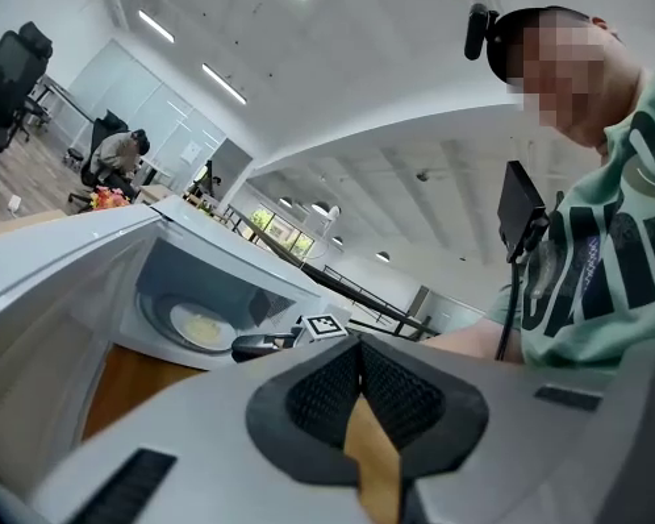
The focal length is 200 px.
### Distance of the white plate located at 200,327 from the lens? Reply in plain English.
In this image, the depth of the white plate located at 200,327 is roughly 0.40 meters.

### How far is the spot at 174,283 from me, looking through this camera? Reply in plain English.
The range from the camera to the spot at 174,283 is 0.47 meters.

### Depth to the spot at 262,148, please. Reply in plain English.
Along the camera's viewing axis, the spot at 262,148 is 4.80 meters out.

### How far is the spot at 270,102 from me, looking through this camera? Reply in plain English.
From where the picture was taken, the spot at 270,102 is about 3.93 meters away.

### Who's farther from the camera here, the spot at 233,99 or the spot at 488,148? Reply in plain English.
In this photo, of the spot at 233,99 and the spot at 488,148, the more distant one is the spot at 233,99.

